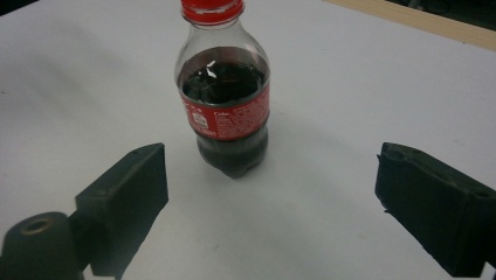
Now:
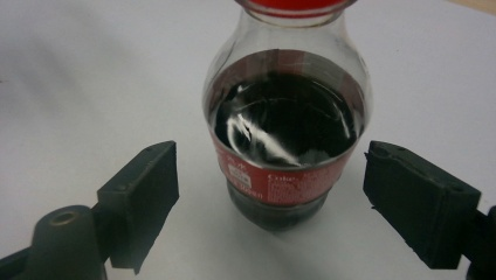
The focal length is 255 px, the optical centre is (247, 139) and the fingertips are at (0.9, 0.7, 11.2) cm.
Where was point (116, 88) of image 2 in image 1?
[111, 89]
